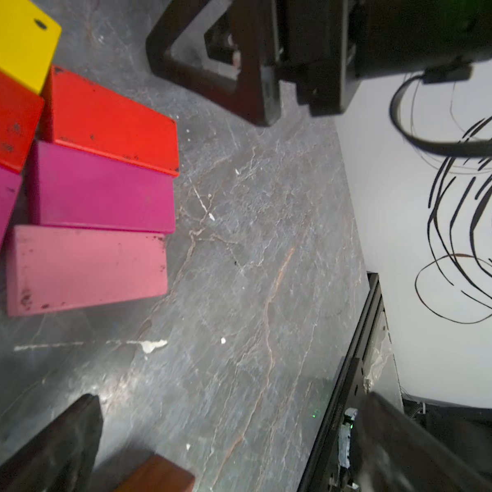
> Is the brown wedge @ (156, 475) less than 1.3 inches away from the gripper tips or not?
No.
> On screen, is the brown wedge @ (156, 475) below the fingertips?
Yes.
